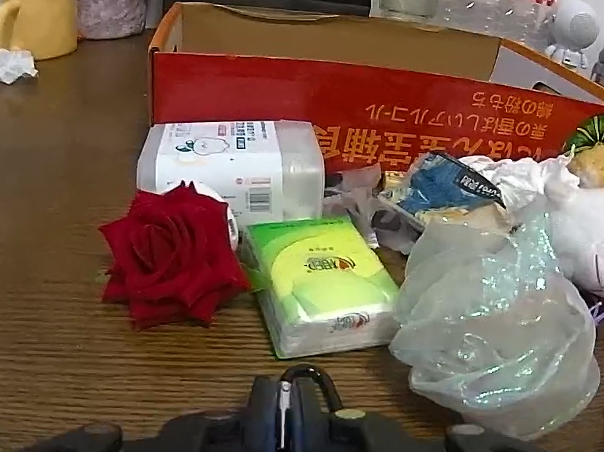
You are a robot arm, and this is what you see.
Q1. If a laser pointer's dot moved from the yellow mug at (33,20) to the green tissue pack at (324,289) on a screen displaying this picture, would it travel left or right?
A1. right

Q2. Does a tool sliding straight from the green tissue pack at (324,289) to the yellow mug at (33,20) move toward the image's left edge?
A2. yes

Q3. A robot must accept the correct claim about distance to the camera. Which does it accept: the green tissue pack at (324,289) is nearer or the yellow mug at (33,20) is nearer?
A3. the green tissue pack is nearer

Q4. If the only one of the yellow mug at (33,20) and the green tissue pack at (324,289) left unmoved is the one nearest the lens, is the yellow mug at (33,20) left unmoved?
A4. no

